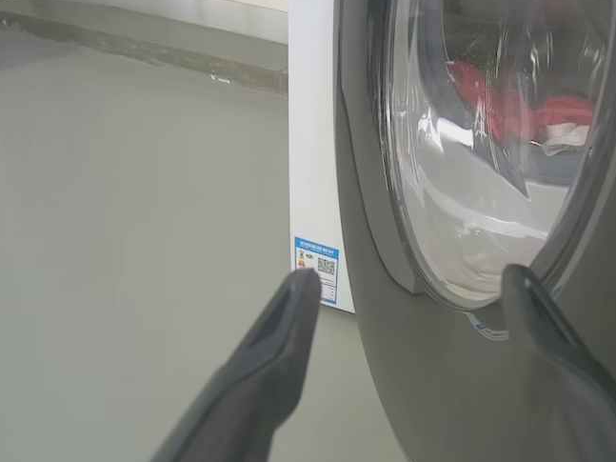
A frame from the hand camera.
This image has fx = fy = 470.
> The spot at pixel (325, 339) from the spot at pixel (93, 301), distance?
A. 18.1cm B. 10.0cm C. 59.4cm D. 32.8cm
D.
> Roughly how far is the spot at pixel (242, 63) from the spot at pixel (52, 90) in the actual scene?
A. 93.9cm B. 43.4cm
B.
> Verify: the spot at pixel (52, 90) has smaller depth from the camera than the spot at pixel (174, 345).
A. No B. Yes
A.
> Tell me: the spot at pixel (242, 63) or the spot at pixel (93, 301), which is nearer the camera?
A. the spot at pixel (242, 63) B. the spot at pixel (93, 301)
B.
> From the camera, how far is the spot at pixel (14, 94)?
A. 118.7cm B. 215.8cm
A.
